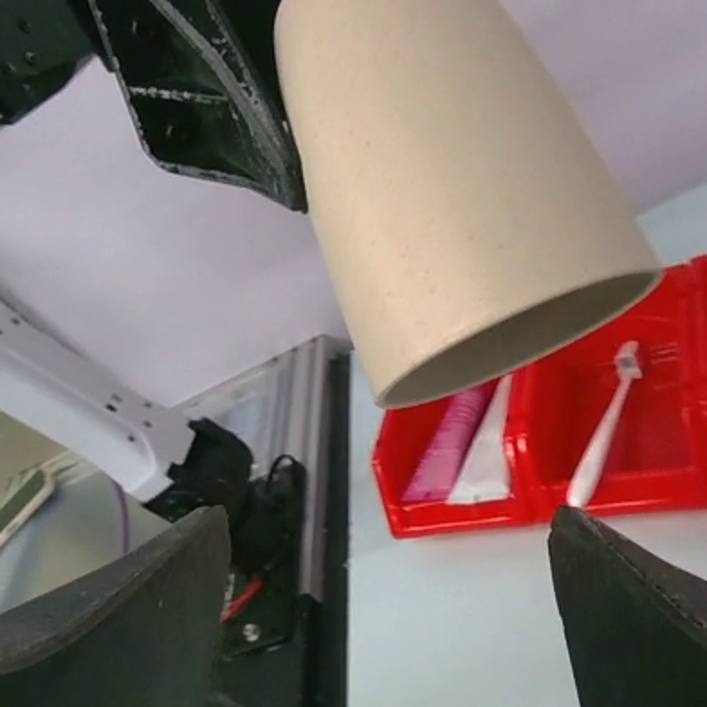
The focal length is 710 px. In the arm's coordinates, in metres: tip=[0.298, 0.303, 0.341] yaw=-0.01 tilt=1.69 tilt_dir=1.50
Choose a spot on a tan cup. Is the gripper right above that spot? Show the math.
Tan cup: pixel (480, 235)
Going straight down, the gripper lands: below the image
Error right in the image ≈ 0.038 m
Error up in the image ≈ 0.039 m
Image right, in the arm's axes = (cos(yaw), sin(yaw)) = (cos(-0.01), sin(-0.01)) = (1.000, -0.010)
Image up, in the arm's axes = (-sin(yaw), cos(yaw)) = (0.010, 1.000)
Move = error right × image right + error up × image up = 0.038 × (1.000, -0.010) + 0.039 × (0.010, 1.000) = (0.038, 0.039) m
New position = tip + move = (0.298, 0.303) + (0.038, 0.039) = (0.336, 0.342) m
Length of the move = √(0.038² + 0.039²) = 0.054 m
Lined up (within 0.02 m)? 0.054 ≥ 0.02, so no
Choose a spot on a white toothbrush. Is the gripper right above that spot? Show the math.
White toothbrush: pixel (585, 482)
Going straight down, the gripper lands: below the image
Error right in the image ≈ 0.008 m
Error up in the image ≈ 0.223 m
Image right, in the arm's axes = (cos(yaw), sin(yaw)) = (cos(-0.01), sin(-0.01)) = (1.000, -0.010)
Image up, in the arm's axes = (-sin(yaw), cos(yaw)) = (0.010, 1.000)
Move = error right × image right + error up × image up = 0.008 × (1.000, -0.010) + 0.223 × (0.010, 1.000) = (0.010, 0.223) m
New position = tip + move = (0.298, 0.303) + (0.010, 0.223) = (0.308, 0.526) m
Length of the move = √(0.010² + 0.223²) = 0.223 m
Lined up (within 0.02 m)? 0.223 ≥ 0.02, so no
